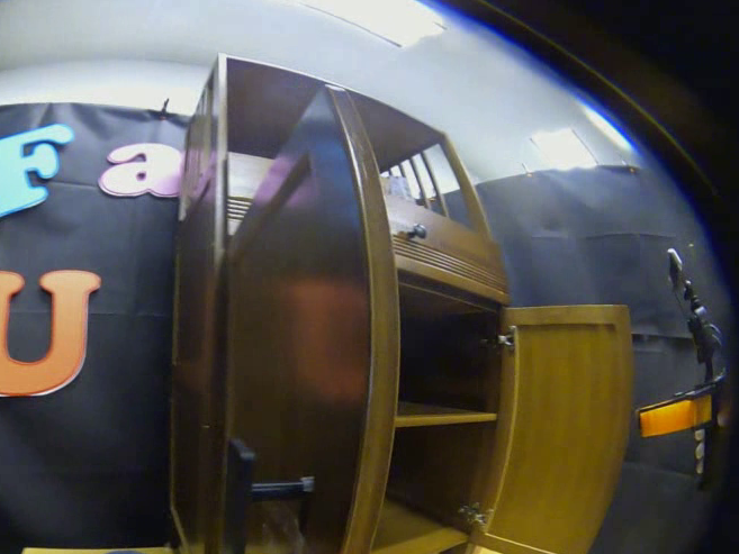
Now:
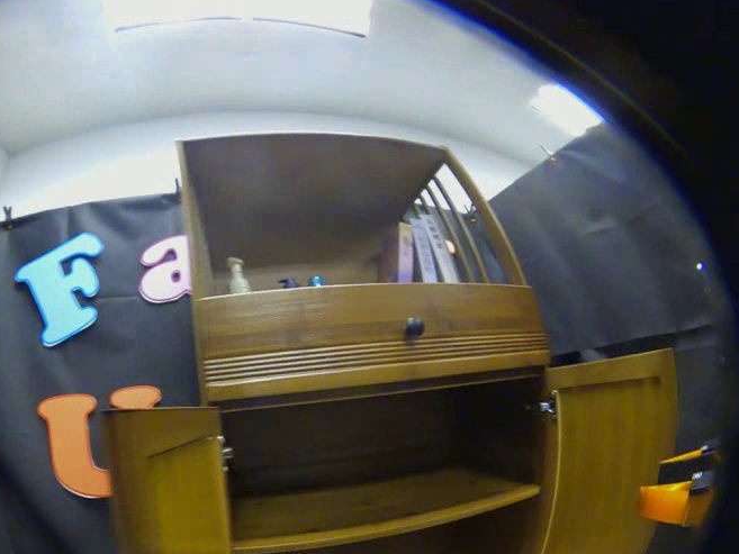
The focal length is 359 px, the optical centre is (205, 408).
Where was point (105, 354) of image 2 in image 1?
[44, 236]
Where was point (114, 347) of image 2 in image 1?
[56, 230]
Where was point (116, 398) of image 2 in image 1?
[47, 281]
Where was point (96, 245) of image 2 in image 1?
[67, 135]
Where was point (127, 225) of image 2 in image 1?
[104, 126]
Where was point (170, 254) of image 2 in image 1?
[140, 157]
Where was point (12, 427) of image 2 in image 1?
out of view
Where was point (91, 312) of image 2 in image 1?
[41, 193]
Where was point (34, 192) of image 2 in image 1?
[8, 91]
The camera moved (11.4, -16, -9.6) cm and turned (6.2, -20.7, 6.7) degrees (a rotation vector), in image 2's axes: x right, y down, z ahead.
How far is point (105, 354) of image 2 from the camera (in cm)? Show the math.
In image 1: (44, 236)
Lens distortion: too large to triangulate
Estimated depth ≈ 84.4 cm
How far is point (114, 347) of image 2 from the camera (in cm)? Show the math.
In image 1: (56, 230)
Lens distortion: too large to triangulate
Estimated depth ≈ 84.5 cm
